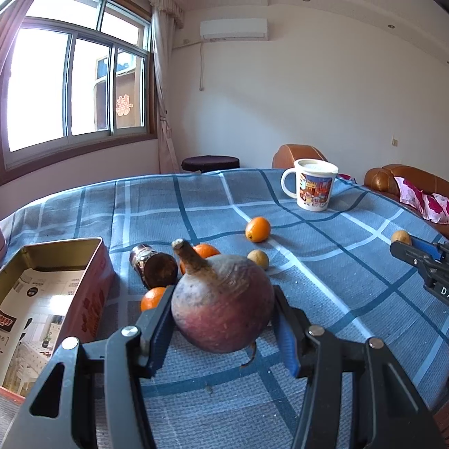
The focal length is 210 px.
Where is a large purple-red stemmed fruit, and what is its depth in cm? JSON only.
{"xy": [222, 304], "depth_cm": 8.0}
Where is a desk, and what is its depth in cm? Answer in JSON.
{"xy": [333, 276], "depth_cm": 23.4}
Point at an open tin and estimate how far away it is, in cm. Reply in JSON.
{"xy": [56, 245], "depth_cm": 21.0}
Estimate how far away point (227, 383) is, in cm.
12.7
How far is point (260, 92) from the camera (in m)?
1.998
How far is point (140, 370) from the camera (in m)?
0.061
